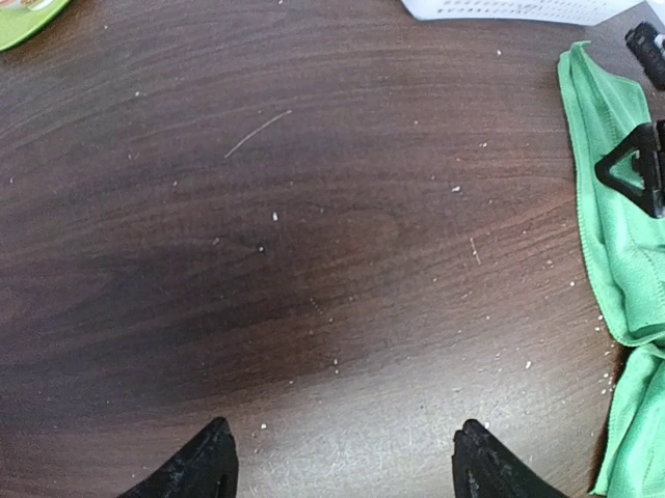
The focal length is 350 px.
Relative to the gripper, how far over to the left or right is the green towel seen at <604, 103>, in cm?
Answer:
right: 26.5 cm
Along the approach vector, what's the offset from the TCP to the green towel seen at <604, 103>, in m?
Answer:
about 0.245 m
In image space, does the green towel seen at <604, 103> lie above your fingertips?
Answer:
yes
